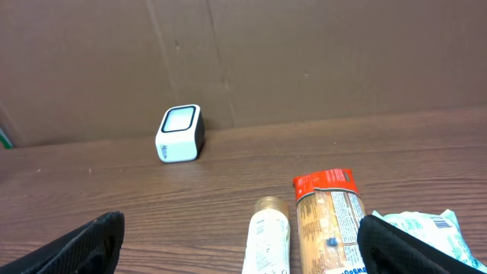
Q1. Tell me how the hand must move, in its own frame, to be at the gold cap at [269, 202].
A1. right 3.4 centimetres; down 13.0 centimetres; forward 17.2 centimetres

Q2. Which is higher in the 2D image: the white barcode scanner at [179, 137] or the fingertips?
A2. the white barcode scanner at [179, 137]

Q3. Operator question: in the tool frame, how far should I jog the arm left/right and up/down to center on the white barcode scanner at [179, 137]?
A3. left 13.3 centimetres; down 14.9 centimetres

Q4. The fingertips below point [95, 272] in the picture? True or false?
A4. false

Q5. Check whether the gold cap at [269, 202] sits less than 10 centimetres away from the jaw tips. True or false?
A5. false

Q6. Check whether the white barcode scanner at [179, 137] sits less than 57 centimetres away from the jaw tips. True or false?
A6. true

